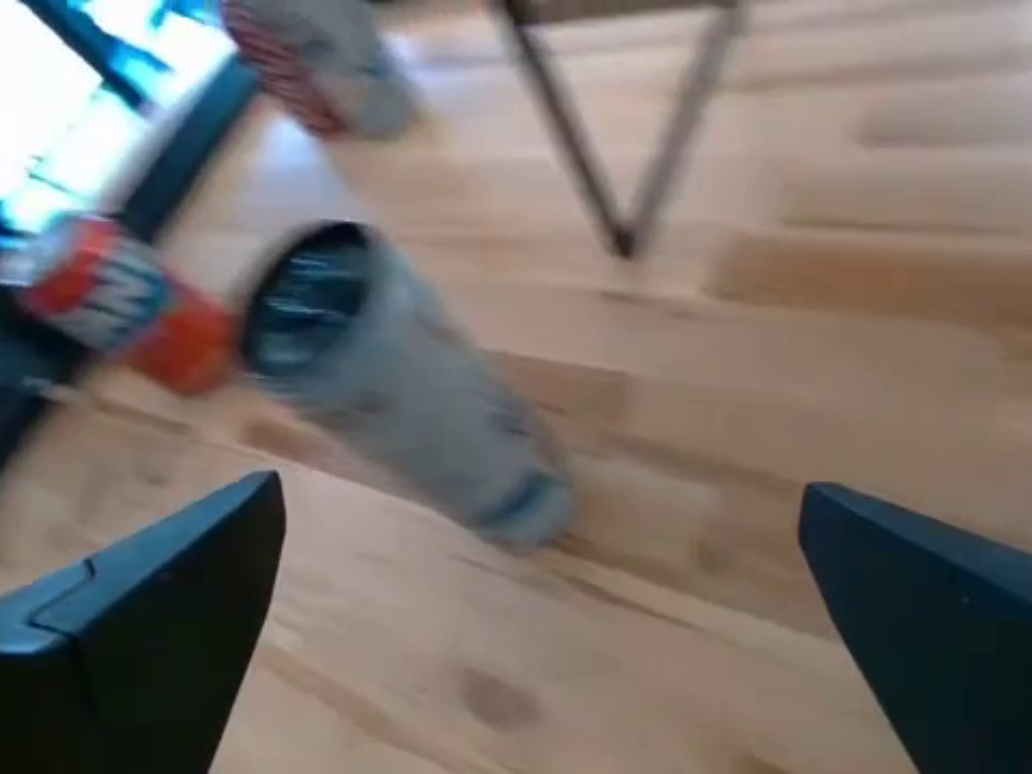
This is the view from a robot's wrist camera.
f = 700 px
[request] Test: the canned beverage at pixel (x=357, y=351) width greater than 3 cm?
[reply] Yes
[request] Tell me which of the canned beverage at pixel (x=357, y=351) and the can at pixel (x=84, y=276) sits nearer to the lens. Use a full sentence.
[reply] Looking at the canned beverage at pixel (x=357, y=351) and the can at pixel (x=84, y=276), what sits nearer the lens is the canned beverage.
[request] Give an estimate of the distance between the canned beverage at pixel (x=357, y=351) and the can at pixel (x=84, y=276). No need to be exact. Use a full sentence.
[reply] The canned beverage at pixel (x=357, y=351) and the can at pixel (x=84, y=276) sit about 11 in from each other.
